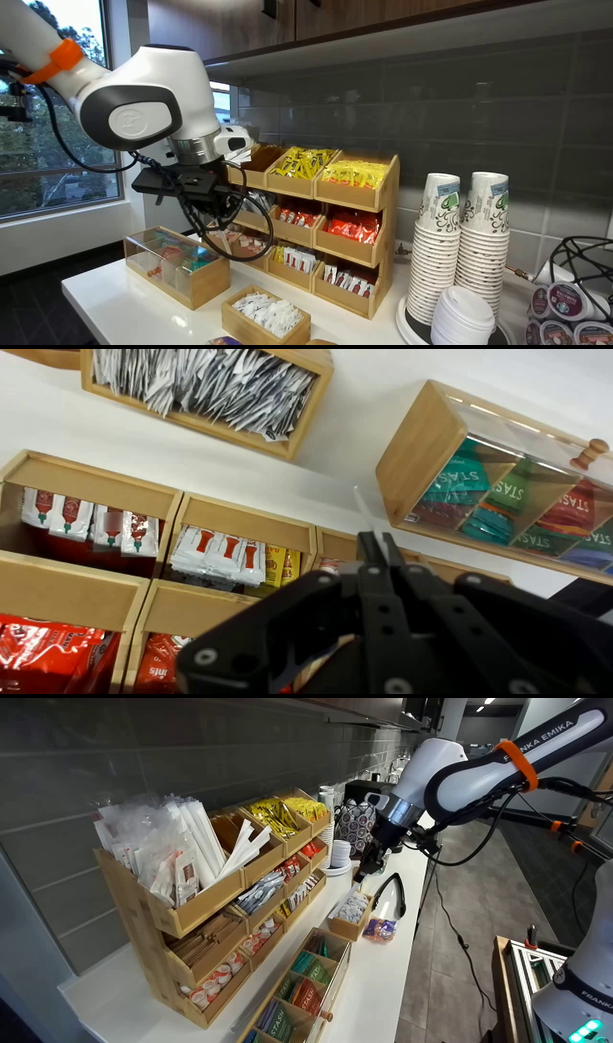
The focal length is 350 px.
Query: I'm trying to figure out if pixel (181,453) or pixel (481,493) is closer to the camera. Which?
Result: Pixel (481,493) is closer to the camera.
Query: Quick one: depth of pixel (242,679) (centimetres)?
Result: Close to 8.8 centimetres.
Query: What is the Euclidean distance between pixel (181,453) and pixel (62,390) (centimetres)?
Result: My estimate is 11.4 centimetres.
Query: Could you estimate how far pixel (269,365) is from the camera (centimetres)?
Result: 25.7 centimetres, roughly.
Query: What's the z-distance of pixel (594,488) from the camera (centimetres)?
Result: 33.3 centimetres or so.
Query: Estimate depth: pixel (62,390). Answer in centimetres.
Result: Around 32.4 centimetres.
